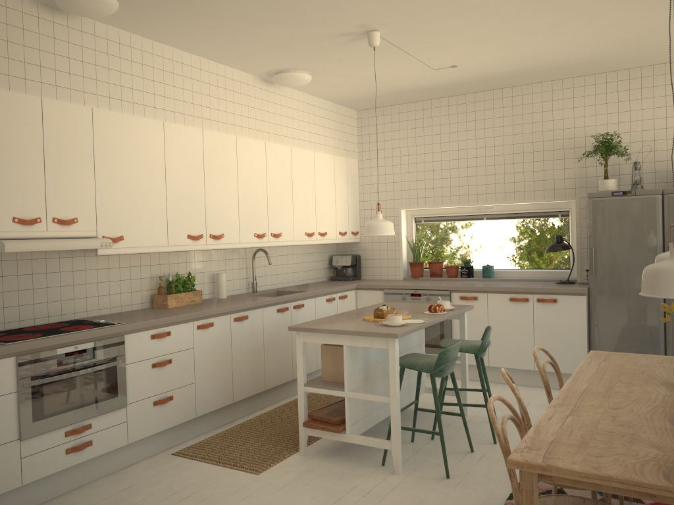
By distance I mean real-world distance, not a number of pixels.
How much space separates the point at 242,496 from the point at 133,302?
5.97 ft

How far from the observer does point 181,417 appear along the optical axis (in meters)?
4.09

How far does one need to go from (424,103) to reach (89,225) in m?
3.93

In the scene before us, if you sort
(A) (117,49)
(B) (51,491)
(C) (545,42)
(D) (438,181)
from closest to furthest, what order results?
(B) (51,491) < (A) (117,49) < (C) (545,42) < (D) (438,181)

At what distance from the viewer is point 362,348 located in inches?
153

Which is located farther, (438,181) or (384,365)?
(438,181)

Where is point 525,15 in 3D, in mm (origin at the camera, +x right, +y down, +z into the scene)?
(1271, -1570, 3934)

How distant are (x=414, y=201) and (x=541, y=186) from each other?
4.44ft

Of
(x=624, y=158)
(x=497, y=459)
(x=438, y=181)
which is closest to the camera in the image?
(x=497, y=459)

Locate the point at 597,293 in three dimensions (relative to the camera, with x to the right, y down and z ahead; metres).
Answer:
(2.26, 0.39, 5.06)

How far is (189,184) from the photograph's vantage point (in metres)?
4.49

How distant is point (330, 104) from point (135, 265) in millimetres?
2906

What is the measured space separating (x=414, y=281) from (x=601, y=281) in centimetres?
189

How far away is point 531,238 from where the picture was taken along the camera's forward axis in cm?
600

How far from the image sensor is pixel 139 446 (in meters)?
3.84

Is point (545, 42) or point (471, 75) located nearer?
point (545, 42)

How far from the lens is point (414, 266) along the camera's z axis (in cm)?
645

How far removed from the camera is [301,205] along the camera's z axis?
5794mm

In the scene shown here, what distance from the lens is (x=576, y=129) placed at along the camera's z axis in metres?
5.58

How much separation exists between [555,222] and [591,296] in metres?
1.04

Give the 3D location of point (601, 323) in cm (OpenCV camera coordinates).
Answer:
(229, 65, 505)

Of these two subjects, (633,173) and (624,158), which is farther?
(624,158)

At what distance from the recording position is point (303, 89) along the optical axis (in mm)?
5751
